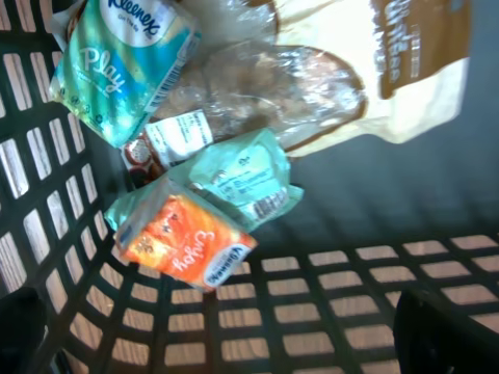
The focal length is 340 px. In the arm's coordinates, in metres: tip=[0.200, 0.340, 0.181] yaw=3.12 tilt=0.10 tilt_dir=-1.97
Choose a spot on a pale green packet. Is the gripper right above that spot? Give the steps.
Pale green packet: at (237, 171)
Spot straight below the gripper: (194, 171)
Offset right in the picture ≈ 0.027 m
Offset up in the picture ≈ 0.000 m
Picture right, in the arm's axes = (cos(yaw), sin(yaw)) = (cos(3.12), sin(3.12)) = (-1.000, 0.022)
Picture up, in the arm's axes = (-sin(yaw), cos(yaw)) = (-0.022, -1.000)
Move = offset right × picture right + offset up × picture up = 0.027 × (-1.000, 0.022) + 0.000 × (-0.022, -1.000) = (-0.027, 0.001) m
Target = tip + move = (0.200, 0.340) + (-0.027, 0.001) = (0.173, 0.341) m
Distance to move = √((-0.027)² + 0.001²) = 0.027 m
Lined up (within 0.02 m)? 0.027 ≥ 0.02, so no
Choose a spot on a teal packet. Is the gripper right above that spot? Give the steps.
Teal packet: at (133, 42)
Spot straight below the gripper: (194, 171)
Offset right in the picture ≈ -0.031 m
Offset up in the picture ≈ 0.072 m
Picture right, in the arm's axes = (cos(yaw), sin(yaw)) = (cos(3.12), sin(3.12)) = (-1.000, 0.022)
Picture up, in the arm's axes = (-sin(yaw), cos(yaw)) = (-0.022, -1.000)
Move = offset right × picture right + offset up × picture up = -0.031 × (-1.000, 0.022) + 0.072 × (-0.022, -1.000) = (0.029, -0.073) m
Target = tip + move = (0.200, 0.340) + (0.029, -0.073) = (0.229, 0.267) m
Distance to move = √(0.029² + (-0.073)²) = 0.079 m
Lined up (within 0.02 m)? 0.079 ≥ 0.02, so no
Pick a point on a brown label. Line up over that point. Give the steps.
Brown label: at (422, 32)
Spot straight below the gripper: (194, 171)
Offset right in the picture ≈ 0.129 m
Offset up in the picture ≈ 0.082 m
Picture right, in the arm's axes = (cos(yaw), sin(yaw)) = (cos(3.12), sin(3.12)) = (-1.000, 0.022)
Picture up, in the arm's axes = (-sin(yaw), cos(yaw)) = (-0.022, -1.000)
Move = offset right × picture right + offset up × picture up = 0.129 × (-1.000, 0.022) + 0.082 × (-0.022, -1.000) = (-0.131, -0.079) m
Target = tip + move = (0.200, 0.340) + (-0.131, -0.079) = (0.069, 0.261) m
Distance to move = √((-0.131)² + (-0.079)²) = 0.153 m
Lined up before the move (within 0.02 m)? 0.153 ≥ 0.02, so no
